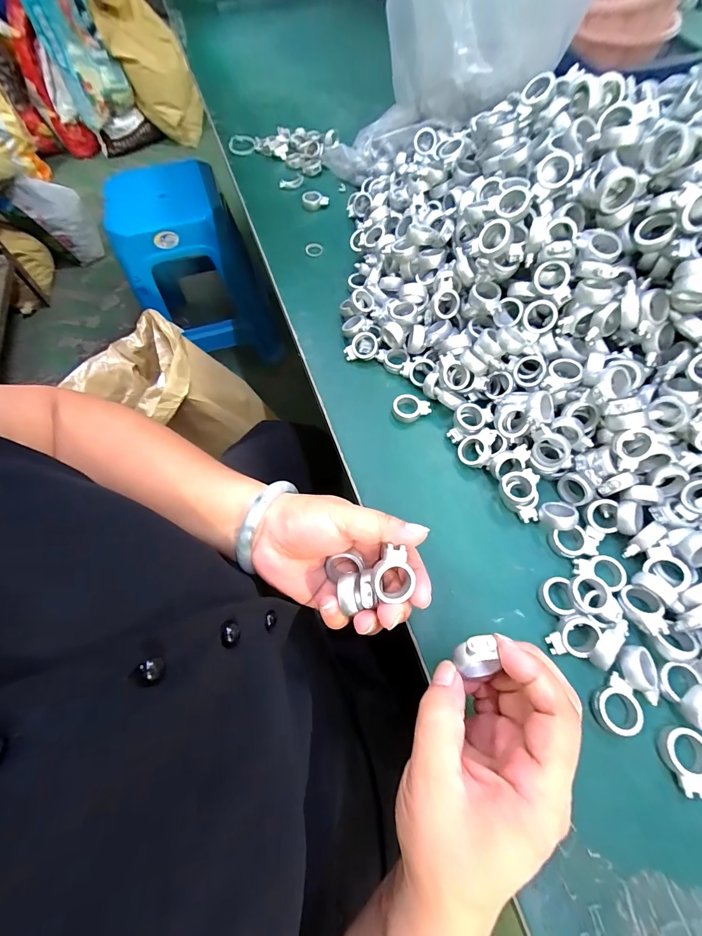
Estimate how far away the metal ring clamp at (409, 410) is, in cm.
34.5
